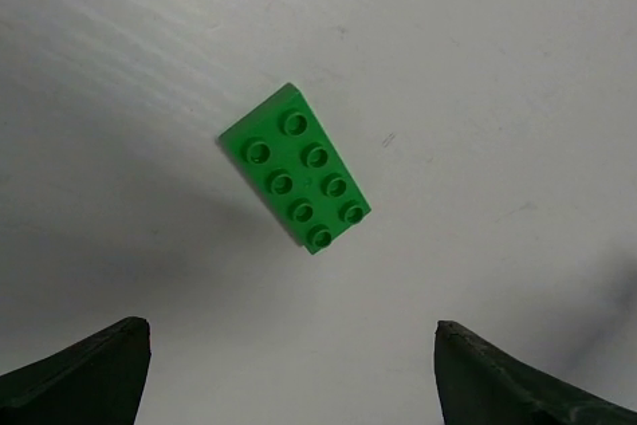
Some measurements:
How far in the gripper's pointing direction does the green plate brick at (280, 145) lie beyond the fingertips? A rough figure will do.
3 in
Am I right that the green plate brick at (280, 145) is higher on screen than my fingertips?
yes
